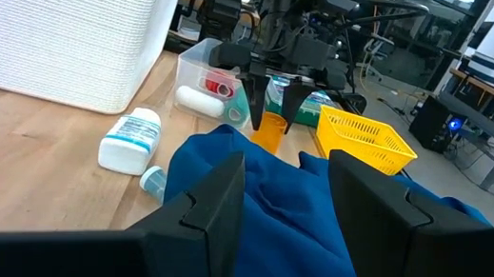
Relative to the hand, does the white bottle at column 128, row 144 fall on the left or right? Tell me briefly.

Left!

if the hand moves 13 centimetres straight ahead, does it still fall short of the white bottle at column 128, row 144

Yes

